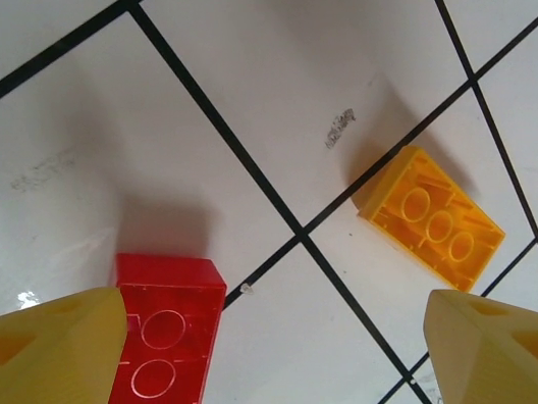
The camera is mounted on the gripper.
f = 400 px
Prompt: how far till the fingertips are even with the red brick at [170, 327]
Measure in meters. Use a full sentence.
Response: For the fingertips to be even with the red brick at [170, 327], the arm must advance 0.015 m.

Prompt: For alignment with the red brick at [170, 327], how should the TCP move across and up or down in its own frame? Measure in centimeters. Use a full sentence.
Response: The alignment correction needed for the red brick at [170, 327] in the end effector's frame is 3.0 cm to the left and 2.4 cm down.

